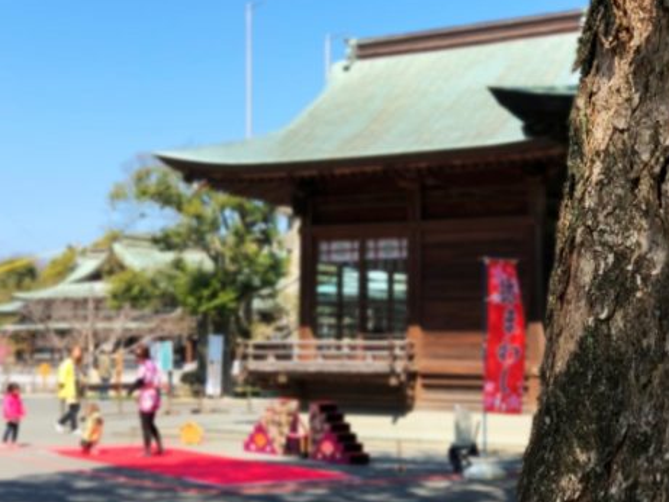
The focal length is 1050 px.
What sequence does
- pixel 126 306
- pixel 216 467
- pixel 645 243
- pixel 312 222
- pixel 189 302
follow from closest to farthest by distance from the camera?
pixel 645 243, pixel 216 467, pixel 312 222, pixel 189 302, pixel 126 306

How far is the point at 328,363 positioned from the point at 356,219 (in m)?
3.11

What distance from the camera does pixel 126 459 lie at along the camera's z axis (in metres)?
15.7

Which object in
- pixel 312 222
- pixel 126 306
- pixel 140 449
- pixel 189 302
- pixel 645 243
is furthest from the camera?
pixel 126 306

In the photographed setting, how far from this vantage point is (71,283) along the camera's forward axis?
168 feet

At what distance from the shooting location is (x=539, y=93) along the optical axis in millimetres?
13539

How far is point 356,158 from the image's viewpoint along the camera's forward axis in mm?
19510

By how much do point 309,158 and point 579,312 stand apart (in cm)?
1772

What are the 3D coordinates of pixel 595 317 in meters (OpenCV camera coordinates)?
(0.63, 0.16, 2.52)

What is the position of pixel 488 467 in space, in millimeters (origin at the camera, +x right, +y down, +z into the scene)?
(2050, 2892, 13938)

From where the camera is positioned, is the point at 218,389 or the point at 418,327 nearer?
the point at 418,327

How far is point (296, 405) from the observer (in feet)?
58.0

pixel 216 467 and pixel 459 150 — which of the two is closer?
pixel 216 467

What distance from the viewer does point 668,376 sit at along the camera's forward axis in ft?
7.76

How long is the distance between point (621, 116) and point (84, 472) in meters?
12.4

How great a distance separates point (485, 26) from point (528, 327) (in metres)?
7.69

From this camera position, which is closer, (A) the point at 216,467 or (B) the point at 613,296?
(B) the point at 613,296

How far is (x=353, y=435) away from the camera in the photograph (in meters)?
16.4

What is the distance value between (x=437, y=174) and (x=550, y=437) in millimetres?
17742

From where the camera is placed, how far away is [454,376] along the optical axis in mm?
19801

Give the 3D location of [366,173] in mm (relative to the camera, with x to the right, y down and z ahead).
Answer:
(617, -1503, 20308)

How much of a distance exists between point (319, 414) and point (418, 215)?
18.3ft

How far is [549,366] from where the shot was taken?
8.76 feet
